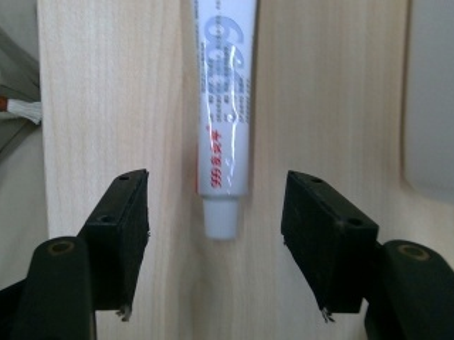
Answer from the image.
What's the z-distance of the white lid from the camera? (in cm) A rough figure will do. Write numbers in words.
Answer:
thirteen centimetres
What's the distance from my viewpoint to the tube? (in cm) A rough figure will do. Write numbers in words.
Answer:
twelve centimetres
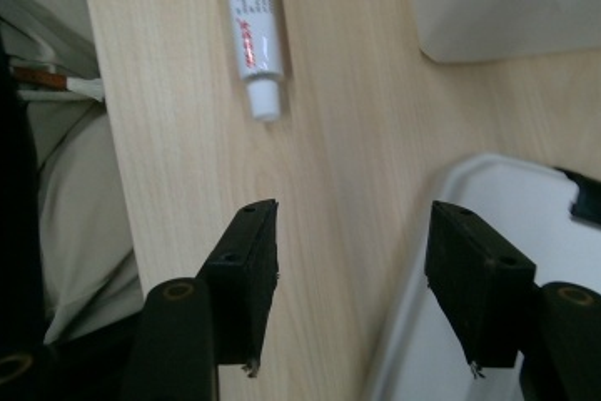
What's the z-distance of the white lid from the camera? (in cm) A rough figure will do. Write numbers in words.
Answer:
seventeen centimetres
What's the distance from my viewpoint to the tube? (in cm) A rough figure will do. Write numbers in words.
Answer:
seventeen centimetres
